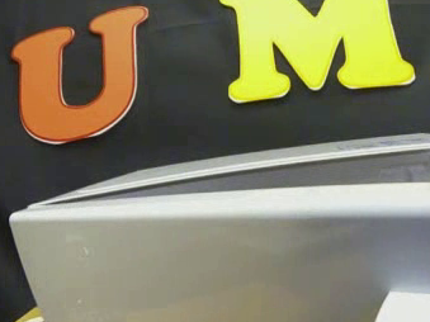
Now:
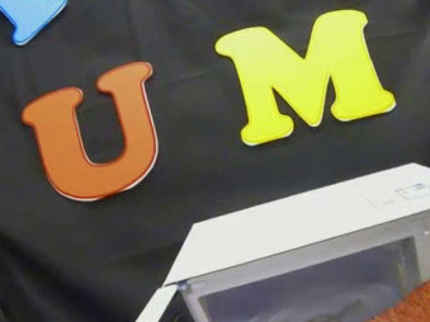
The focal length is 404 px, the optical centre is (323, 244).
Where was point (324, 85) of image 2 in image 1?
[333, 47]
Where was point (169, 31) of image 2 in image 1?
out of view
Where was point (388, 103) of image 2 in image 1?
[406, 75]
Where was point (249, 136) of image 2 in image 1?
[237, 92]
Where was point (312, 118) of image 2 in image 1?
[314, 80]
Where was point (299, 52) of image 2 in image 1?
[311, 10]
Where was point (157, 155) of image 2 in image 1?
[133, 101]
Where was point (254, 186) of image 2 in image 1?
[233, 147]
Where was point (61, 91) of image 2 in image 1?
[54, 30]
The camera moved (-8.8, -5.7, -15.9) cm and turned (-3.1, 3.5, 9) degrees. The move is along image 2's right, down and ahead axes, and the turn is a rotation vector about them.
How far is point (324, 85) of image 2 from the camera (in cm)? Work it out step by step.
In image 1: (333, 47)
Lens distortion: too large to triangulate
Estimated depth ~ 79.3 cm
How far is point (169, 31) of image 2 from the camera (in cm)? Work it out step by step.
In image 1: out of view, so can't triangulate
Estimated depth ~ 69.1 cm
